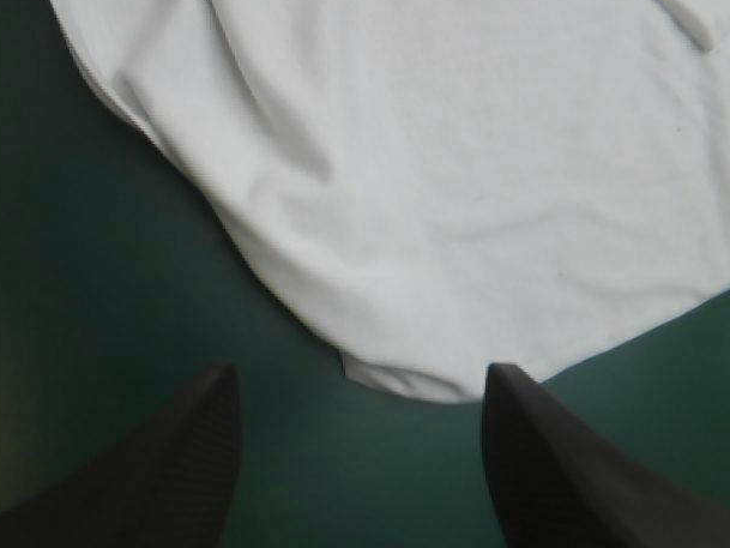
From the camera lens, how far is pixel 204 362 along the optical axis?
0.239 metres

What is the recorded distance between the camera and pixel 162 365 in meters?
0.235

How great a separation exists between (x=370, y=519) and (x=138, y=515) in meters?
0.192

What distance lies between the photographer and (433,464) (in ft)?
0.843

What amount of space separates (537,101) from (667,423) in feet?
0.544

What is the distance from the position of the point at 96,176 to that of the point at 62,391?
3.30 inches

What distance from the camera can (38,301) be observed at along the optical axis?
227 mm

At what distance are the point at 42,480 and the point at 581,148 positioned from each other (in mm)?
273

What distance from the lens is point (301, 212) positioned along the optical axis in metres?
0.254

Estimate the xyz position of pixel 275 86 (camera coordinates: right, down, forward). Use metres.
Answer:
(-0.040, -0.082, 0.258)

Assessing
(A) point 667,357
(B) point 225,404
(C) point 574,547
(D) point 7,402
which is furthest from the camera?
(A) point 667,357

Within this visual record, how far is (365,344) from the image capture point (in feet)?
0.833

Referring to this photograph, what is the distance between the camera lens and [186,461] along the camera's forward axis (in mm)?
88

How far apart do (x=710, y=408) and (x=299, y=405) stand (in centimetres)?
19.9

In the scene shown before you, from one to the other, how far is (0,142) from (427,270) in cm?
18.0

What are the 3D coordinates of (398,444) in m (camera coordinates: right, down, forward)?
(0.014, 0.072, 0.254)

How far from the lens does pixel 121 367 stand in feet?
0.759

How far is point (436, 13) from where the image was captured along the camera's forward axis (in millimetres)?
281

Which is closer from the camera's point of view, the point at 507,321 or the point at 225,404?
the point at 225,404

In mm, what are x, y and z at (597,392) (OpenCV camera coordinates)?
(108, 55, 280)

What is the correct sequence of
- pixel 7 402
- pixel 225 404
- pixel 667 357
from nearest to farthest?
pixel 225 404 → pixel 7 402 → pixel 667 357

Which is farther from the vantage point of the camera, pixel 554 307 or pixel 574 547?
pixel 554 307

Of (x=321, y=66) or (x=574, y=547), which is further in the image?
(x=321, y=66)
